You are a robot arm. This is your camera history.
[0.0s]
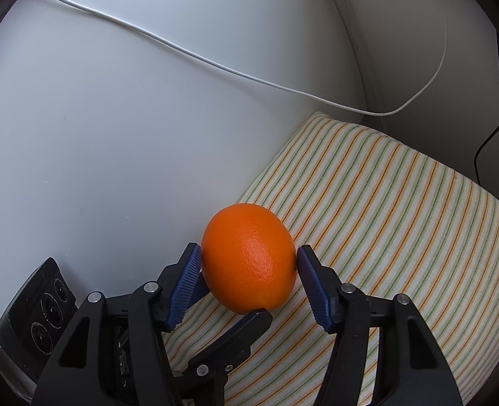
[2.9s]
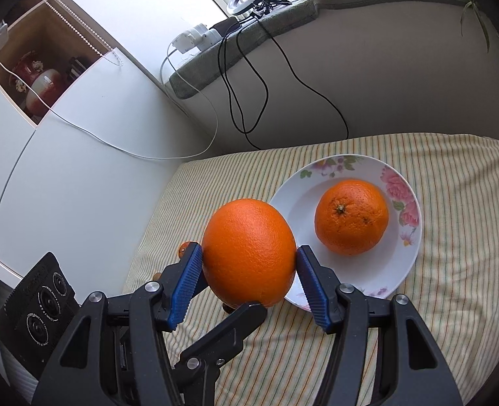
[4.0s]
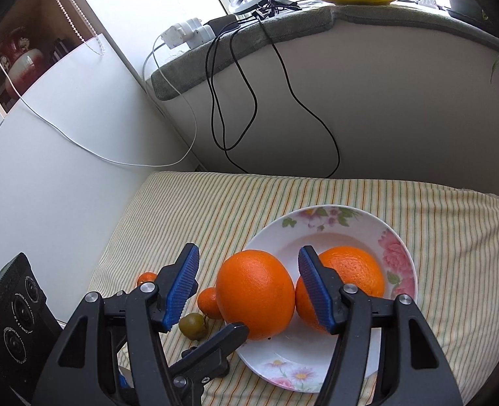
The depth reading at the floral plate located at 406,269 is thirteen centimetres.
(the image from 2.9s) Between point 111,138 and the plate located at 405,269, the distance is fifty-eight centimetres.
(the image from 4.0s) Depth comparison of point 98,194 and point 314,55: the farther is point 98,194.
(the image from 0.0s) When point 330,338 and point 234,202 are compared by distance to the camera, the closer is point 330,338.
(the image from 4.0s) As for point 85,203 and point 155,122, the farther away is point 155,122.
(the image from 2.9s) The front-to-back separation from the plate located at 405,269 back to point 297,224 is eleven centimetres.
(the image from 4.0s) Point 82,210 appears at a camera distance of thirty-three centimetres.
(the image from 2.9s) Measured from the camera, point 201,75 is forty centimetres away.
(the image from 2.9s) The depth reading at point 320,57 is twenty-eight centimetres.
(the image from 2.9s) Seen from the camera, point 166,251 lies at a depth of thirty-seven centimetres.
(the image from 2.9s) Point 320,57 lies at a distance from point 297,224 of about thirty centimetres.
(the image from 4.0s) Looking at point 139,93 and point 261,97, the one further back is point 139,93.
